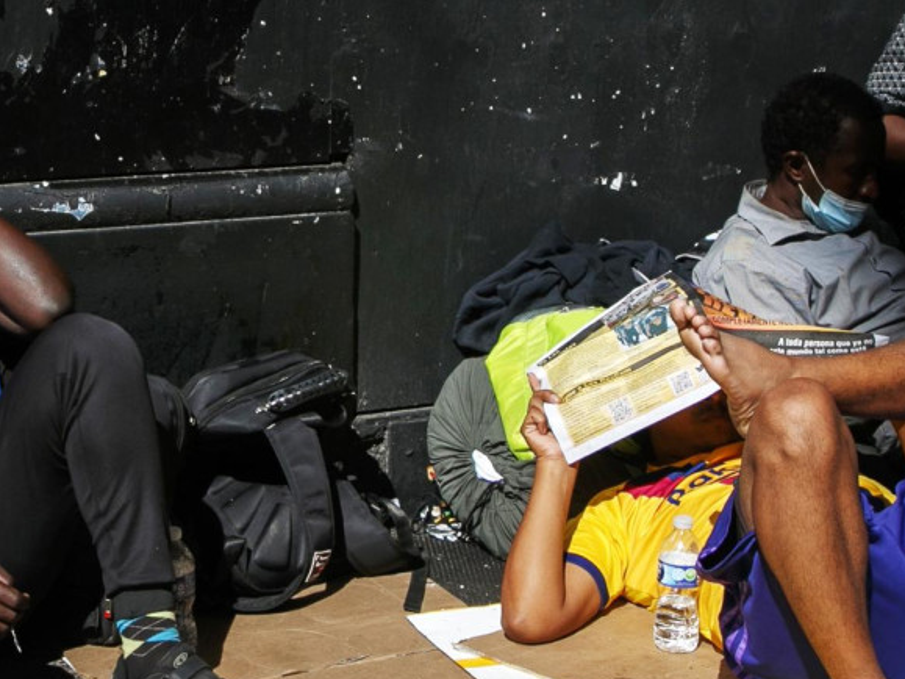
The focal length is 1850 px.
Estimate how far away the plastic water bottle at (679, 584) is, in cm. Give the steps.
Edges: (677, 515), (676, 653)
Real span ≈ 29.7 cm
Apparent span = √((677 − 676)² + (653 − 515)²) = 138 px
Distance = focal length × real span ÷ apparent span = 1850 × 29.7 ÷ 138 = 398.2 cm
